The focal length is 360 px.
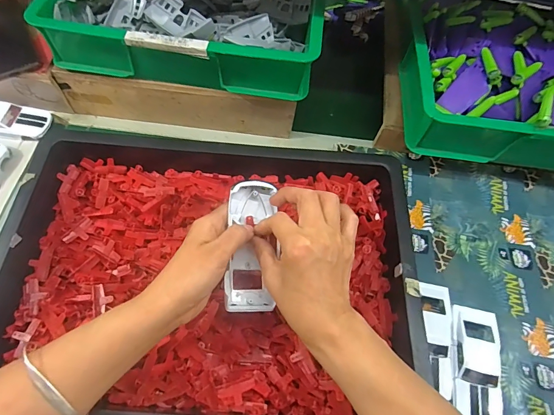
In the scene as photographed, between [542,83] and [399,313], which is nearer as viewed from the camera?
[399,313]

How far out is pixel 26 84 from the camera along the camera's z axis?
1.701 ft

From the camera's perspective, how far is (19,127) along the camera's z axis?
53.1cm

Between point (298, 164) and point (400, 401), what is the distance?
28.4cm

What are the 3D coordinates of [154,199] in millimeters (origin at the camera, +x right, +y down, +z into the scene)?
(-157, -11, 454)

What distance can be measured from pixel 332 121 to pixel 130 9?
34.5 cm

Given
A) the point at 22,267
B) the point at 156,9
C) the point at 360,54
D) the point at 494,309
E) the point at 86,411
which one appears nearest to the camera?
the point at 86,411

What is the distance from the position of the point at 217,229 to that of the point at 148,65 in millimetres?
270

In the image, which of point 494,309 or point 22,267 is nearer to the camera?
point 22,267

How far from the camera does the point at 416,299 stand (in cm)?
38.6

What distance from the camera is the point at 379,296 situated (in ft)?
1.382

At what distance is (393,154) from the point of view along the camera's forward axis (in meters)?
0.562

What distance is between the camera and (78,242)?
0.441 m

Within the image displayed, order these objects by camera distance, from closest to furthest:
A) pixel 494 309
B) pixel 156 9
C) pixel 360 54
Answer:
pixel 156 9 < pixel 494 309 < pixel 360 54

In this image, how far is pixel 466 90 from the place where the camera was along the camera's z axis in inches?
18.33

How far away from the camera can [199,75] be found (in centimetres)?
47.3

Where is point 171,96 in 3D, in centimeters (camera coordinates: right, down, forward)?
(-15.5, -16.1, 51.1)

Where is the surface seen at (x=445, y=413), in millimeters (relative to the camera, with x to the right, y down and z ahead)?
(127, 156, 290)

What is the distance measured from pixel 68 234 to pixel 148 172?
125mm

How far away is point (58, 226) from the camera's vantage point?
0.439m

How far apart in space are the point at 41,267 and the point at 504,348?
0.563 metres

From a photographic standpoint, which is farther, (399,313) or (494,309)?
(494,309)

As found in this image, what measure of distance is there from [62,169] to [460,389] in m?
0.542
